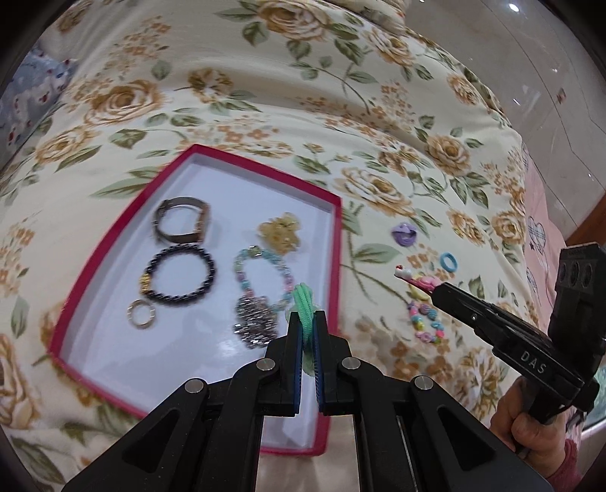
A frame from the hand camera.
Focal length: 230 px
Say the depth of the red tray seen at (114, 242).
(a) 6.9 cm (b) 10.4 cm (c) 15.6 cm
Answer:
c
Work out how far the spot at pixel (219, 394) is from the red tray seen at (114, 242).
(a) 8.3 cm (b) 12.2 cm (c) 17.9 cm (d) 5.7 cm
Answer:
c
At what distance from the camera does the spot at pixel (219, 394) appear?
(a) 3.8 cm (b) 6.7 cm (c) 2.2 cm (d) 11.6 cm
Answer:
b
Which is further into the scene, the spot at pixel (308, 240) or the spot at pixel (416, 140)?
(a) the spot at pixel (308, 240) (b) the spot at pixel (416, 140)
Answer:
b
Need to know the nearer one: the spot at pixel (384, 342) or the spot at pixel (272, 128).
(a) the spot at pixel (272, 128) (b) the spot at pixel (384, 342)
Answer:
b
